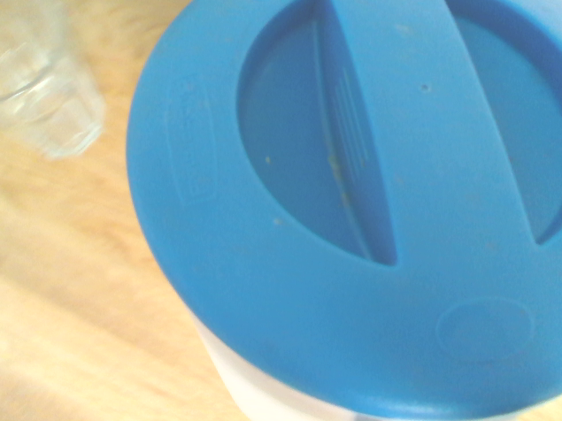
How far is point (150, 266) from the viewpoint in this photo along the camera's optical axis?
40.5 centimetres

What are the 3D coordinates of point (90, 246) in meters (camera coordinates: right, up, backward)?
(-0.142, -0.027, -0.404)

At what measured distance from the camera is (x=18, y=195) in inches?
16.04

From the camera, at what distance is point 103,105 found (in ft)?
1.401

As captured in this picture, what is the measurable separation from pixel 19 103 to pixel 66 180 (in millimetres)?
71

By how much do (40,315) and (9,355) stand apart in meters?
0.033

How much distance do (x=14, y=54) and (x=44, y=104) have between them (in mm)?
45

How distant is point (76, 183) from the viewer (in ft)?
1.354

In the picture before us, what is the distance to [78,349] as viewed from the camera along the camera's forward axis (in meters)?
0.387

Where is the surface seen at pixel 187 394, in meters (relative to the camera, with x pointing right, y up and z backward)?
(-0.067, -0.131, -0.388)

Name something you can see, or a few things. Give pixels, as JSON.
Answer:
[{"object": "empty clear glass", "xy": [42, 81]}, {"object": "blue lid", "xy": [352, 202]}]

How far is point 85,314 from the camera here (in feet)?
1.290

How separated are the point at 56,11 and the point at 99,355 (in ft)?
0.892

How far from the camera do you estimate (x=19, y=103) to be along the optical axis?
41.9 cm

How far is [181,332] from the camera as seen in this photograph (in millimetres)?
397
